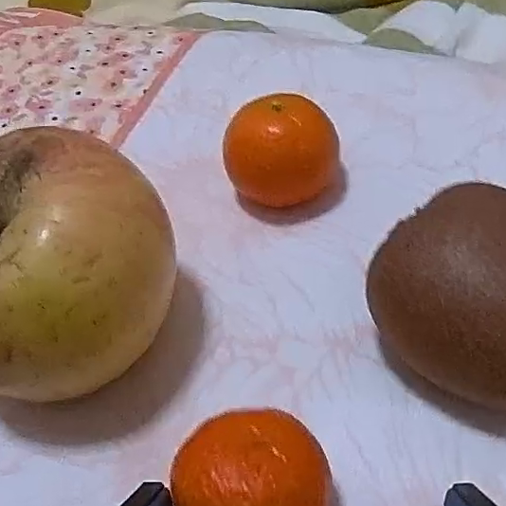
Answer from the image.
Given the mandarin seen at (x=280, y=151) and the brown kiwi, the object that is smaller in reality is the mandarin.
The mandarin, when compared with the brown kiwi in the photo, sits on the left.
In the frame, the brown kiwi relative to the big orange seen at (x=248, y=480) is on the right.
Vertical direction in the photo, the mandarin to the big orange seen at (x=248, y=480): down.
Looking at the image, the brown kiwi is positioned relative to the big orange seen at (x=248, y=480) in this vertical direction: up.
